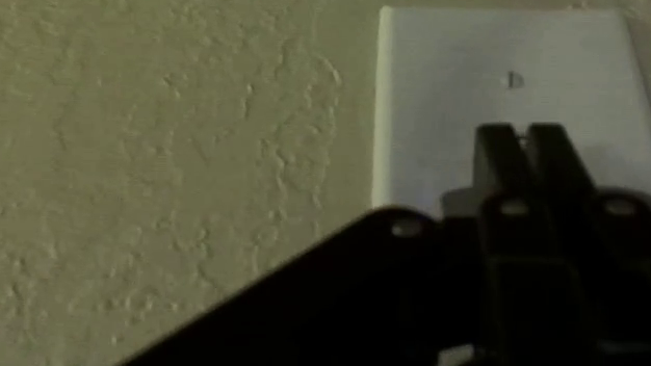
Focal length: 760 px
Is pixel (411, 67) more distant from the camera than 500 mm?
no
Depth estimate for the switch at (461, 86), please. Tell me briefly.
226 mm.
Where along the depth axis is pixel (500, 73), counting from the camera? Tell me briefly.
I'd say 227 mm.
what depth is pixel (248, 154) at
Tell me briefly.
Approximately 221 mm.
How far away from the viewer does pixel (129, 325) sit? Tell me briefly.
Roughly 194 mm.
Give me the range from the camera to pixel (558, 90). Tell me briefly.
Estimated at 222 mm.
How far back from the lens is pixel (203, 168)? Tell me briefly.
About 219 mm from the camera.
